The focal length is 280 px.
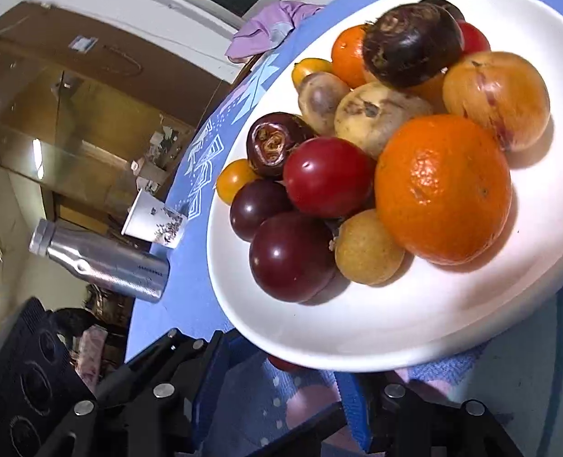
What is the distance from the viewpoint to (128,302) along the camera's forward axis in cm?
316.2

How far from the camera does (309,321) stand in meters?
0.113

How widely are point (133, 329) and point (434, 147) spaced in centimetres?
49.3

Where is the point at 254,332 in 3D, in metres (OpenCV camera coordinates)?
(-0.011, 0.043, 0.110)

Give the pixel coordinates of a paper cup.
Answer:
[152,220]

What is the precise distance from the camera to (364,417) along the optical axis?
5.9 cm

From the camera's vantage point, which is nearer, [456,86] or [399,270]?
[456,86]

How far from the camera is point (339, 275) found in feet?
0.410

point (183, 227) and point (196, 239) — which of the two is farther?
point (183, 227)

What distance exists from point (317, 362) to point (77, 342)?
333.7 cm

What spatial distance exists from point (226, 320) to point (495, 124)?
0.208 m

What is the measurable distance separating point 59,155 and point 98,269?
1.528 meters

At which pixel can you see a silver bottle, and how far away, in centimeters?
(102,265), 32.4 centimeters

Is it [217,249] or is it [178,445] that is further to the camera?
[217,249]

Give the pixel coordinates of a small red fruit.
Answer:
[284, 364]

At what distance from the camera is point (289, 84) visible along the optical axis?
0.228 m

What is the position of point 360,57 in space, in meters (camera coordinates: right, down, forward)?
(0.043, -0.097, 0.132)

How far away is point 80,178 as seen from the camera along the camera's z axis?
1487 millimetres

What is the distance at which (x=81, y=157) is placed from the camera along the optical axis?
1.319m

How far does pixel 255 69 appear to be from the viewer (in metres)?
0.458
